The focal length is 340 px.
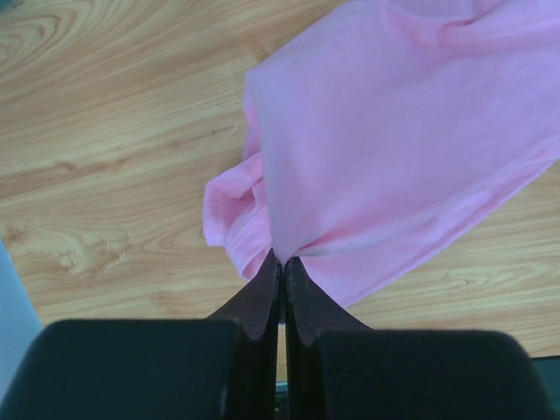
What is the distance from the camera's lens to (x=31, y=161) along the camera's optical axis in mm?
321

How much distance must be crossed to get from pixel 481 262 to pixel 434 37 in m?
0.176

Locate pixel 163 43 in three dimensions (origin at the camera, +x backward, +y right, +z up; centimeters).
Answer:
(-27.1, -9.8, 13.6)

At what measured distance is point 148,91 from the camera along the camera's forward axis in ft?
0.931

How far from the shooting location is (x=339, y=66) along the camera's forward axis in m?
0.241

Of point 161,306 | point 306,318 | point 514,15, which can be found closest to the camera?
point 306,318

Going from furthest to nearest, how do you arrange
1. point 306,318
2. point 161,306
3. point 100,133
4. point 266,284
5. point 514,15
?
point 161,306 → point 100,133 → point 514,15 → point 266,284 → point 306,318

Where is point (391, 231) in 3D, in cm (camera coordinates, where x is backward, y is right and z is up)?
(-26.3, 8.1, -1.5)

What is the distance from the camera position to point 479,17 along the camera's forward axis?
221 millimetres

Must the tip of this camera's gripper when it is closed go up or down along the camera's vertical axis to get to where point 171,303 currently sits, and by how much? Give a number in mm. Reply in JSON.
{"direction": "down", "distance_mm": 70}

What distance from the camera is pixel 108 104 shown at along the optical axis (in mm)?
293

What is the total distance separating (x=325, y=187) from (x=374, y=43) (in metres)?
0.105

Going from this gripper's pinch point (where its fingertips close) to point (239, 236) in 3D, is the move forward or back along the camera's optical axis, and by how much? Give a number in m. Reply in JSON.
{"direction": "forward", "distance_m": 0.123}

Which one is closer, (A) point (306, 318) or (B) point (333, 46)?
(A) point (306, 318)

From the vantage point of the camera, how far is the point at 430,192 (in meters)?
0.253

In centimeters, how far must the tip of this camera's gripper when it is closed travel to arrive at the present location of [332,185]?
11.6

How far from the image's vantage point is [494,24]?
8.69 inches

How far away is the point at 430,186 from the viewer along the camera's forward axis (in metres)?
0.252

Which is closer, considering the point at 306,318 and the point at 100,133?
the point at 306,318

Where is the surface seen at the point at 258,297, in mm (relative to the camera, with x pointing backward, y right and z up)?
(-93, -7, -23)

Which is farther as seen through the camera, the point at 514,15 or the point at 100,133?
the point at 100,133

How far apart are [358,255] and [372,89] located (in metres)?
0.129

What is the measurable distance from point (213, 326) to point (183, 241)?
0.297m

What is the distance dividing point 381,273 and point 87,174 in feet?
0.921

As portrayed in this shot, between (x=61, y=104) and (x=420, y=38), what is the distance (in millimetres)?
300

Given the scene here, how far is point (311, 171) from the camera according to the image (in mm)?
248

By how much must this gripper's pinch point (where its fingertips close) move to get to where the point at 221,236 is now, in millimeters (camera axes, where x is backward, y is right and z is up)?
(-134, -52, 0)
